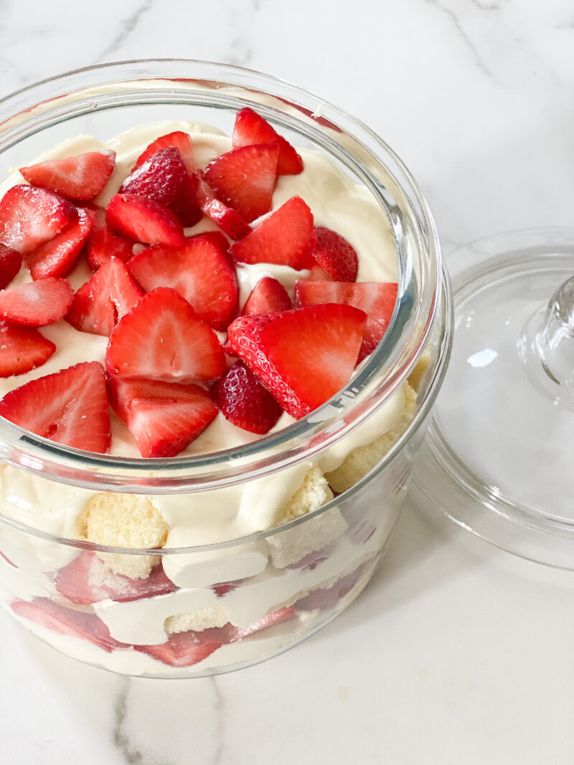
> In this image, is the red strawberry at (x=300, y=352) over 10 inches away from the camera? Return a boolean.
true
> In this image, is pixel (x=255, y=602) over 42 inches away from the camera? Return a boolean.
false
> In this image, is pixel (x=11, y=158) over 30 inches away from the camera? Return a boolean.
false
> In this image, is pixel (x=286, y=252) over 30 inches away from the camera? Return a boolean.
false
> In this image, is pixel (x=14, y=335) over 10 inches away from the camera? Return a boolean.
true
